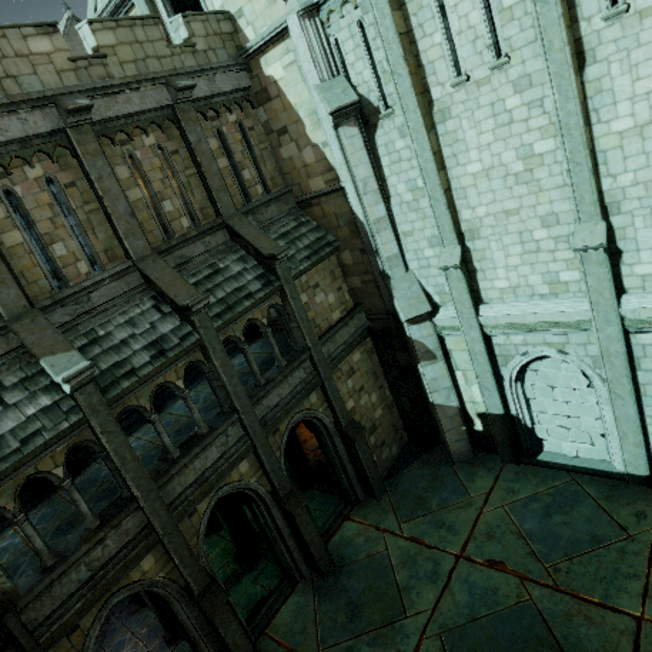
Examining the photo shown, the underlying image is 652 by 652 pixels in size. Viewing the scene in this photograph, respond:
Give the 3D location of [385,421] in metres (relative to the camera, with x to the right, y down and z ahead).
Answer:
(2.14, 3.49, 17.15)

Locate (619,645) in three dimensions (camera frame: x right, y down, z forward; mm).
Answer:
(6008, 6570, 10162)

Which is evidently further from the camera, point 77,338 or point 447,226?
point 447,226

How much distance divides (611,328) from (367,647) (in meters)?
9.84

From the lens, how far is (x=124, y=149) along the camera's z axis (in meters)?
11.4

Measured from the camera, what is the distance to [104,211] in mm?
10894

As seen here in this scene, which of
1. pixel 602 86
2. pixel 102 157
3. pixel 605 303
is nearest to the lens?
pixel 602 86

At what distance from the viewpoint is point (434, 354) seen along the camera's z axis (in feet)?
49.2

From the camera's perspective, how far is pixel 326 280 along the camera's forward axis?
15252mm

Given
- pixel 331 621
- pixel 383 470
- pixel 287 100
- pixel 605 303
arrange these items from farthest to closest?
pixel 383 470 > pixel 287 100 > pixel 331 621 > pixel 605 303

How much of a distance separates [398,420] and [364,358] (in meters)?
3.14

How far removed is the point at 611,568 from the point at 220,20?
1825 centimetres

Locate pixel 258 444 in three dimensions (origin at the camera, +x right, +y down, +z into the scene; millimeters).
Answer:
(-1876, 3226, 12522)

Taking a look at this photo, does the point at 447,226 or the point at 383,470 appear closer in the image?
the point at 447,226

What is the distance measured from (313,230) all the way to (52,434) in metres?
9.95

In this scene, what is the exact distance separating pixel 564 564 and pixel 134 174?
14.7 m

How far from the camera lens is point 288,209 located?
15655 mm

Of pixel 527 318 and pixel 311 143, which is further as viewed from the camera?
pixel 311 143

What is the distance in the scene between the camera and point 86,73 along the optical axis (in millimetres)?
10473

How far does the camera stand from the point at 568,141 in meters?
10.3

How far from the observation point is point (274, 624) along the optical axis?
13.1m

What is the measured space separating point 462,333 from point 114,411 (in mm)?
9849

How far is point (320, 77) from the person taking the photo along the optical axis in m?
12.9
